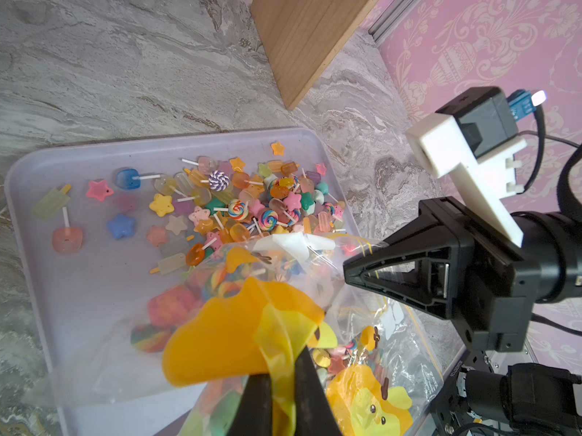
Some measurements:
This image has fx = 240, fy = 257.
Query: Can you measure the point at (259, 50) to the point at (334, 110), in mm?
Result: Approximately 173 mm.
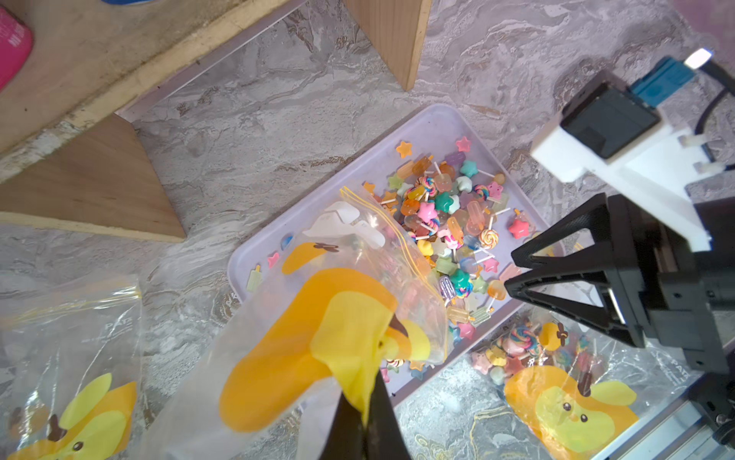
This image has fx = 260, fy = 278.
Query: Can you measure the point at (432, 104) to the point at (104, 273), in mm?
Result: Approximately 513 mm.
